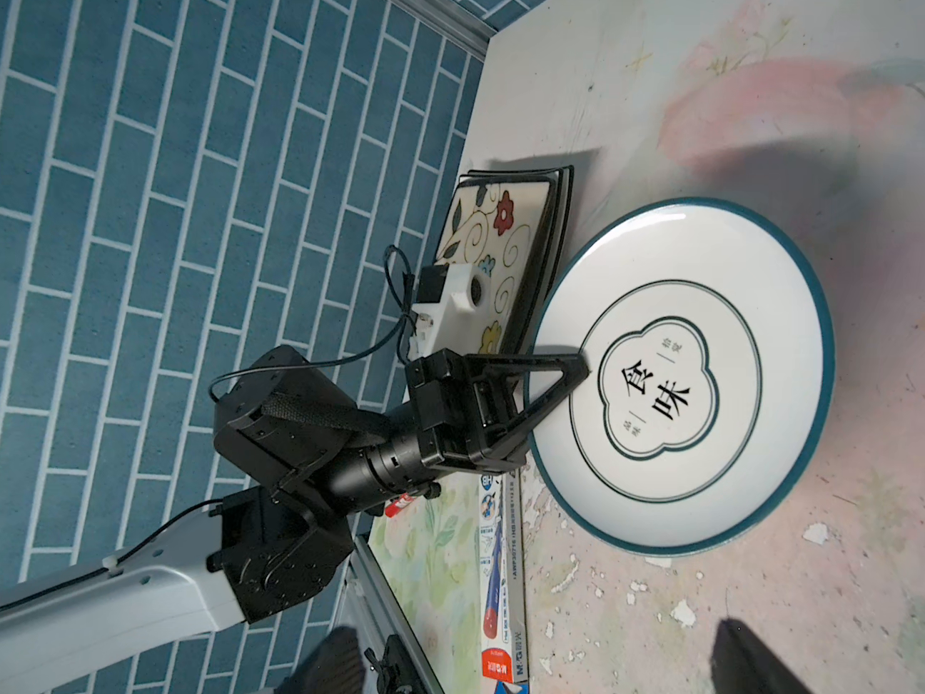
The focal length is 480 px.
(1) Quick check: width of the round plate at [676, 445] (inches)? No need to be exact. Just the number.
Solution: 5
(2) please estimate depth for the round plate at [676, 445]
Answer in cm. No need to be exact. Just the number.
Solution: 26
